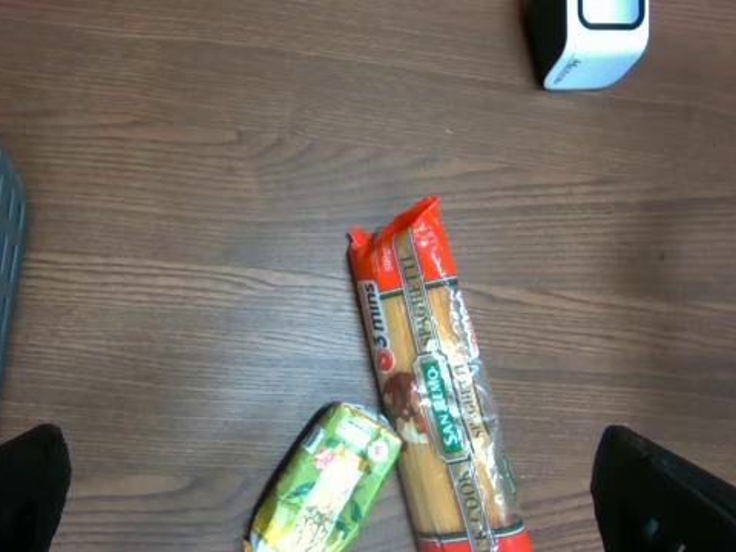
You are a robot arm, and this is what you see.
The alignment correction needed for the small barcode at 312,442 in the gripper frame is 7 mm left and 193 mm down.
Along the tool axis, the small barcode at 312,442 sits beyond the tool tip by 200 mm.
